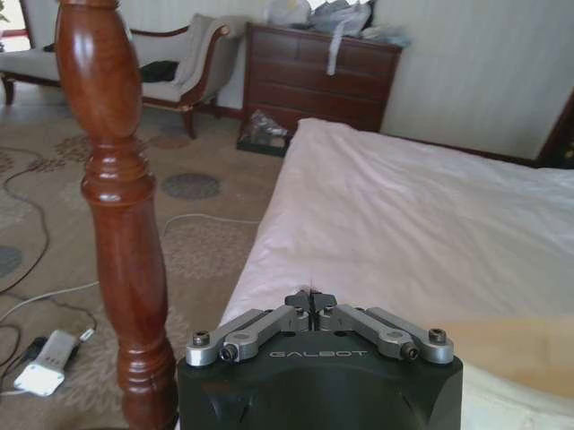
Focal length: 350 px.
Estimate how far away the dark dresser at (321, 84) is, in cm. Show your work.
Actual size ≈ 113.4 cm
Endpoints: (245, 74), (388, 94)
Apparent size = √((388 − 245)² + (94 − 74)²) = 144 px
Depth = focal length × actual size ÷ apparent size = 350 × 113.4 ÷ 144 = 275.6 cm
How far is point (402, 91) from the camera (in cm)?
318.1
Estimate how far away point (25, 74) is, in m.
2.749
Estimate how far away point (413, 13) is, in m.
2.872
